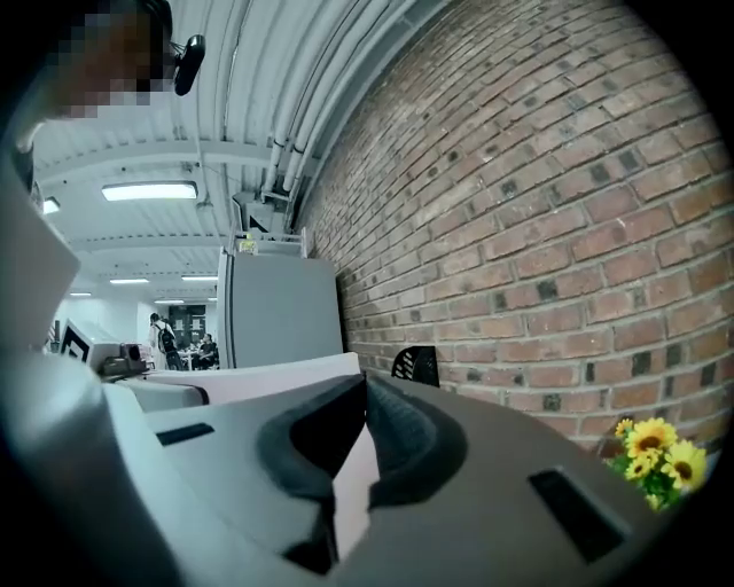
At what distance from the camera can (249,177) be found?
1.560 metres

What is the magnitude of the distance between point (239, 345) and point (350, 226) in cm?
76.5

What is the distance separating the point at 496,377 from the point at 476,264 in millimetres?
275

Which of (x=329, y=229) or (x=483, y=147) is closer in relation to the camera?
(x=483, y=147)

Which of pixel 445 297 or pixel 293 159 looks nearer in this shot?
pixel 445 297

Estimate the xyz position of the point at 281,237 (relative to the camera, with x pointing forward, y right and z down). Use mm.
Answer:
(1311, -691, -440)

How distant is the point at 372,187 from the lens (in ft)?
2.357

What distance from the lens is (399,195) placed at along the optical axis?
579 millimetres

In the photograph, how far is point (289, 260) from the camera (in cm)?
77.4

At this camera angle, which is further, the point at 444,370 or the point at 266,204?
the point at 266,204

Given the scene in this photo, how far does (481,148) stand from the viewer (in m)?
0.320

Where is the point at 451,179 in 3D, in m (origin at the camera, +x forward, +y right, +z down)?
(0.409, 0.240, -0.315)

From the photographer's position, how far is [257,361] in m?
0.607

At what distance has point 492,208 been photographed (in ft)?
1.076

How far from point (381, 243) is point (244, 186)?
211.5cm

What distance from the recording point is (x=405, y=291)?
57.8 centimetres

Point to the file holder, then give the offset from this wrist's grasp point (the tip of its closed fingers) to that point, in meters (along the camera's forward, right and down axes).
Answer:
[415, 366], offset (0.316, 0.137, 0.143)

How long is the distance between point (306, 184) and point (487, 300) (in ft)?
6.687
